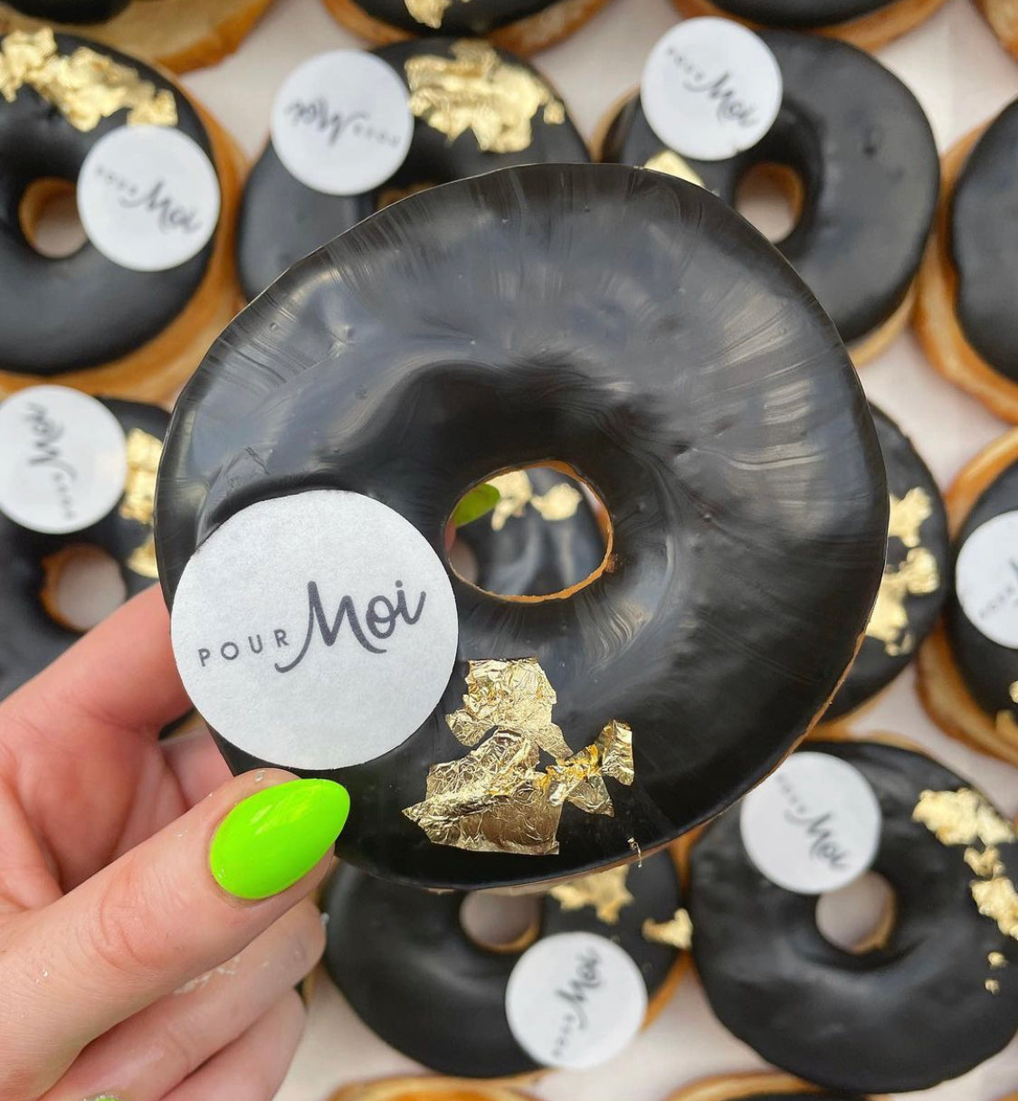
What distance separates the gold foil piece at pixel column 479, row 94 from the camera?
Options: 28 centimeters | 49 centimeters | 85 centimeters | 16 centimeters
28 centimeters
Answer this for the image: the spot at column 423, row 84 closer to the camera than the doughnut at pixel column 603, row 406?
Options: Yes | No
No
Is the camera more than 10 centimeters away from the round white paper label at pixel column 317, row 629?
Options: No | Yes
Yes
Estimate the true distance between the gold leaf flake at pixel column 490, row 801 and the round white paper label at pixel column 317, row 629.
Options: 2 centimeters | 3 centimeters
3 centimeters
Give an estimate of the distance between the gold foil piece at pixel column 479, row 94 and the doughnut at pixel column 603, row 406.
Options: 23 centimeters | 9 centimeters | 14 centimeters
14 centimeters
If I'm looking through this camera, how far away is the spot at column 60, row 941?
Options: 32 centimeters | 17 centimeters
17 centimeters
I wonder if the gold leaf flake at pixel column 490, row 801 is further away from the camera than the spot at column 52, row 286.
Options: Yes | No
No
